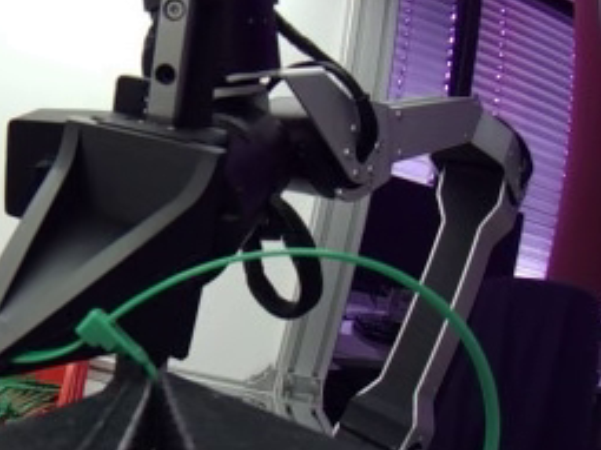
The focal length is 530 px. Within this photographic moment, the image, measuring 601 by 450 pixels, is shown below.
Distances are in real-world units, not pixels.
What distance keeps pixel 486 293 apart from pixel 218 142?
96.9 centimetres

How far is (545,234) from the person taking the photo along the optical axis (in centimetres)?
290.2

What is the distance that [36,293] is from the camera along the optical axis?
0.105 m

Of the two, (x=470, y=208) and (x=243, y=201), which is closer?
(x=243, y=201)

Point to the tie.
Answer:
(314,255)

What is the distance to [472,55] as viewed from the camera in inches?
102.25

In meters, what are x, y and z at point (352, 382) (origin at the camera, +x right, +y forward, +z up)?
(0.150, 1.376, -0.411)

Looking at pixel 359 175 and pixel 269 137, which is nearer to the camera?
pixel 269 137

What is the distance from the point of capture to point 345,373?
137.0cm

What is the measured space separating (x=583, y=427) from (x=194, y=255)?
1256mm

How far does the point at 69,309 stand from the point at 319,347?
73.1cm

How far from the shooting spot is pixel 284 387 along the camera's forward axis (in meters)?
0.796

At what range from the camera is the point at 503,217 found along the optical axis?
461mm

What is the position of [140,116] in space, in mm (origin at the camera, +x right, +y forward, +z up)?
(-49, 158, 34)

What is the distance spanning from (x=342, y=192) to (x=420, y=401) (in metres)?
0.230

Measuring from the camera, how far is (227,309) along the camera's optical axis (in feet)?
2.693

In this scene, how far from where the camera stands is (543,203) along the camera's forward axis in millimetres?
2896

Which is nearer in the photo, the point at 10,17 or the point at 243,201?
the point at 243,201
